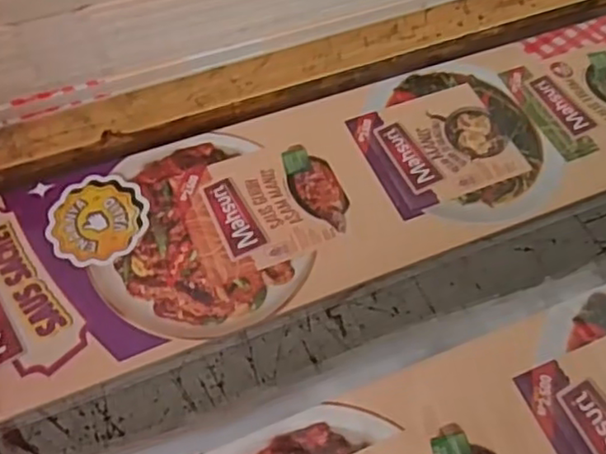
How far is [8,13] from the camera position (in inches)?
12.94

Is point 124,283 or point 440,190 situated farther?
point 440,190

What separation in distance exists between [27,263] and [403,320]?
0.636ft

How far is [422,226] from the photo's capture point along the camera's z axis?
13.71 inches

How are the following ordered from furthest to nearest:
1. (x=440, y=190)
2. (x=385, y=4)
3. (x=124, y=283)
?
1. (x=385, y=4)
2. (x=440, y=190)
3. (x=124, y=283)

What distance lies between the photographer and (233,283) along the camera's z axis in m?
0.330

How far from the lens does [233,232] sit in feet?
1.139

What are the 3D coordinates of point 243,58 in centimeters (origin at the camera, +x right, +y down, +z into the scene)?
(-3.8, -10.9, 40.9)

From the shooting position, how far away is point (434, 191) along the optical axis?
1.187 feet

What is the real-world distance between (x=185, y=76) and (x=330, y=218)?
135 millimetres

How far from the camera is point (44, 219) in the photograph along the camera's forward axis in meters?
0.349

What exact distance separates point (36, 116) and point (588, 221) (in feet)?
1.056

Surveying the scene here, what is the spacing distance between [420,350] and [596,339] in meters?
0.076

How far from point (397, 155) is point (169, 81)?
149 mm

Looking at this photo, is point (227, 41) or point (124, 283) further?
point (227, 41)

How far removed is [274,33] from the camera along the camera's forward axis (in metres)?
0.401

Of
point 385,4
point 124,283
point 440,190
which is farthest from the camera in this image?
point 385,4

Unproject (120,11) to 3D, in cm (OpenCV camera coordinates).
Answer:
(-10.0, -11.9, 35.2)

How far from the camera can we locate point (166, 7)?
1.184ft

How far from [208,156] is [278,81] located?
2.70 inches

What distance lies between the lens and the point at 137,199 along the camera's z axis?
0.357 meters

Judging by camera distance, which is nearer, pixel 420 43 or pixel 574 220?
pixel 574 220

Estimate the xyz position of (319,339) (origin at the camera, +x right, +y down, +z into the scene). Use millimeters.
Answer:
(8, 54, 317)
